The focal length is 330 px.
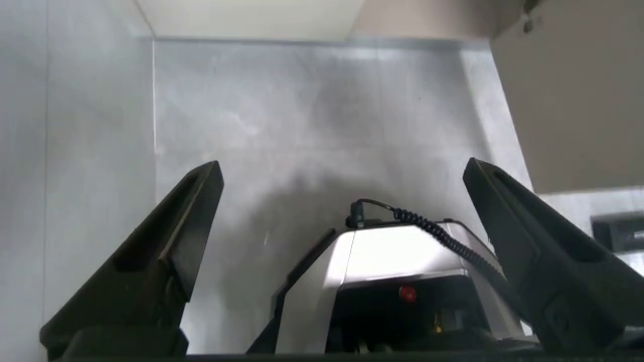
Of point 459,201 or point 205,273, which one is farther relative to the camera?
point 459,201

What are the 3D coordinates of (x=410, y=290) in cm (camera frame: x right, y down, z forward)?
(15.8, 18.1, 57.5)

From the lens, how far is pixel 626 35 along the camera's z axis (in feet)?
1.842

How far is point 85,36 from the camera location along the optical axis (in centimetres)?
46.7

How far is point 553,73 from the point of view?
696mm

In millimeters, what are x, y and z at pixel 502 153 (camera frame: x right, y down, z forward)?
(525, -96, 938)

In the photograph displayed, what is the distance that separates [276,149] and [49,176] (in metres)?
0.493

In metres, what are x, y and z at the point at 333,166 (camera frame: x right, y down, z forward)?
(0.036, -0.052, 0.843)

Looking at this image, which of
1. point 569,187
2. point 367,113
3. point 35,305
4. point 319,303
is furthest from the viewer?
point 367,113

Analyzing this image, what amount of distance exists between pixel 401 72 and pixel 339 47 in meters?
0.185

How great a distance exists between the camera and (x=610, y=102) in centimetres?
60.6

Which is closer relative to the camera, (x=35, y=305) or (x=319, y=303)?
(x=35, y=305)

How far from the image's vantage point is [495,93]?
95.4 cm

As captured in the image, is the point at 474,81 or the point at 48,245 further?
the point at 474,81

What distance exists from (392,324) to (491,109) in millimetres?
700

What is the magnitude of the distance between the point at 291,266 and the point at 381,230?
1.014 ft

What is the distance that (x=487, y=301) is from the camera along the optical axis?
0.594 m

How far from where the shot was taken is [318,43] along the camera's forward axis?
2.831ft

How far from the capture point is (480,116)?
936 mm

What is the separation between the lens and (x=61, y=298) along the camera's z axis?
393 millimetres

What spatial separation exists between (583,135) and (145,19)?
0.896 m

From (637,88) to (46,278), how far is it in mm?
919

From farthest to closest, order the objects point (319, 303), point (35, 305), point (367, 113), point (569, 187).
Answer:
point (367, 113), point (569, 187), point (319, 303), point (35, 305)
